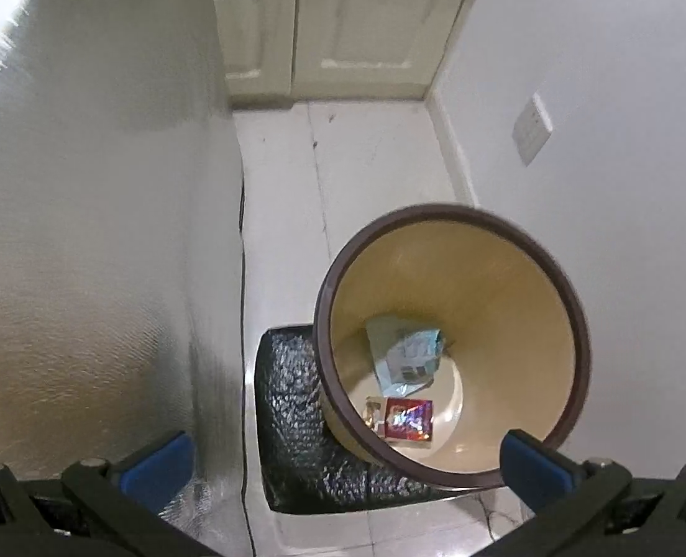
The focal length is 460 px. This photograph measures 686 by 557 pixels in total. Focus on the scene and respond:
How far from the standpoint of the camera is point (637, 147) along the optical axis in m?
0.497

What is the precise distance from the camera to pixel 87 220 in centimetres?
22.4

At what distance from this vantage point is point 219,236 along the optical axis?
65.2 centimetres

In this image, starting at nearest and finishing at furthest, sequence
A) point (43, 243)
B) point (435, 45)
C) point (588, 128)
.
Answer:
point (43, 243), point (588, 128), point (435, 45)

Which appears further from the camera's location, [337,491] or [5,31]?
[337,491]

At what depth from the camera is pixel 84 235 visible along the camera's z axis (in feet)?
0.715

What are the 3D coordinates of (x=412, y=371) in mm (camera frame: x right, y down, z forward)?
(90, 120, 585)

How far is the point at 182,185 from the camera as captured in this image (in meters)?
0.455

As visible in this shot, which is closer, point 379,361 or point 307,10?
point 379,361

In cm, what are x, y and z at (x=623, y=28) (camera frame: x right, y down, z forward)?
(36.9, -34.7, 46.9)

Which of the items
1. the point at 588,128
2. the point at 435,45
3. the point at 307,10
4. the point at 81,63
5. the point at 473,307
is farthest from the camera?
the point at 435,45

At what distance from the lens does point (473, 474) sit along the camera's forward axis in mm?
328

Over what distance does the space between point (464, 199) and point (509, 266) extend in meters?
0.600

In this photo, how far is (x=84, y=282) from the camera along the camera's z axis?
21.3 cm

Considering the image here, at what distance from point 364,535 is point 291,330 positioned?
1.363 feet

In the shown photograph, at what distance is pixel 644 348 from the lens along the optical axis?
517 millimetres

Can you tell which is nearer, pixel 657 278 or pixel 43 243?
pixel 43 243

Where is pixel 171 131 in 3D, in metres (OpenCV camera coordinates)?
(-0.168, -0.148, 0.420)

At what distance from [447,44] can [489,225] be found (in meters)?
0.757

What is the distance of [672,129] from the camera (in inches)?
16.97

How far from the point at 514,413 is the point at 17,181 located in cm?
49.5

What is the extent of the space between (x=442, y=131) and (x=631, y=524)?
1118 millimetres

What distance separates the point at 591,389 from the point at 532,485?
0.635 m
